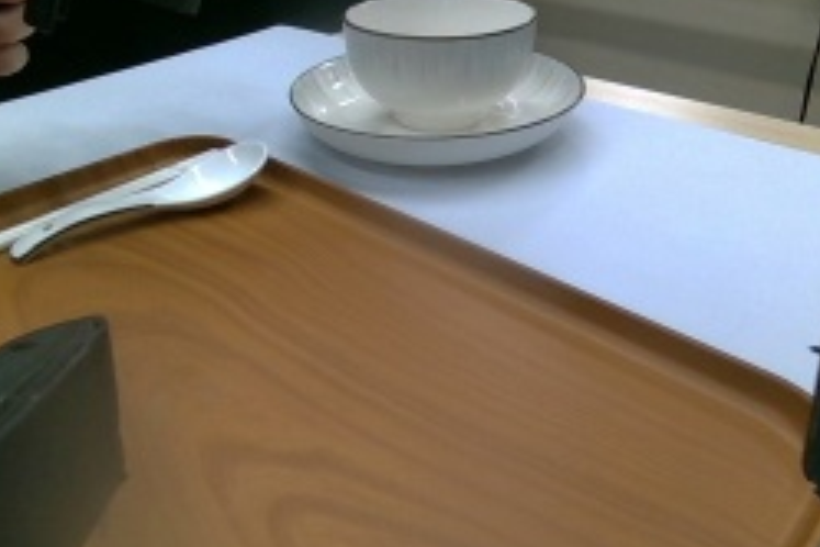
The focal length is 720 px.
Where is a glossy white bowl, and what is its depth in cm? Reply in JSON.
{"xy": [439, 44], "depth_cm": 37.8}
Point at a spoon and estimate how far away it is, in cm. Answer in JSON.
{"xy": [225, 169], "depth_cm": 37.5}
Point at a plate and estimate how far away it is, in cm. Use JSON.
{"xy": [354, 110], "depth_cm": 46.7}
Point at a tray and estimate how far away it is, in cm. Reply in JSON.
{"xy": [469, 489], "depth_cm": 21.8}
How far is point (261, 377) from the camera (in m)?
0.262
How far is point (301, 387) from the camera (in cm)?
25.7
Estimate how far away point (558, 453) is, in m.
0.229
